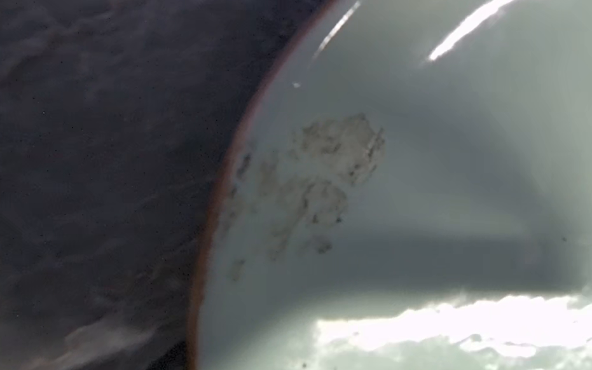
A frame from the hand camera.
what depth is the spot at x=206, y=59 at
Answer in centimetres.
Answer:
About 8.7 cm
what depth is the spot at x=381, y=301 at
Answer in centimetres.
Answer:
About 10.0 cm
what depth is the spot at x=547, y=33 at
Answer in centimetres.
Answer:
About 7.6 cm
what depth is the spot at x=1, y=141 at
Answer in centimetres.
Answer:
About 8.6 cm
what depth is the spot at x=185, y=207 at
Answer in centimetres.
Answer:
About 9.9 cm
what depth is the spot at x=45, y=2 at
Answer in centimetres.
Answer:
About 7.8 cm
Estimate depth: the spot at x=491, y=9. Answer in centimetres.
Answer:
About 7.4 cm
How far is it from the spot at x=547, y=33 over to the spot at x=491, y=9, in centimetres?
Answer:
About 1.4 cm
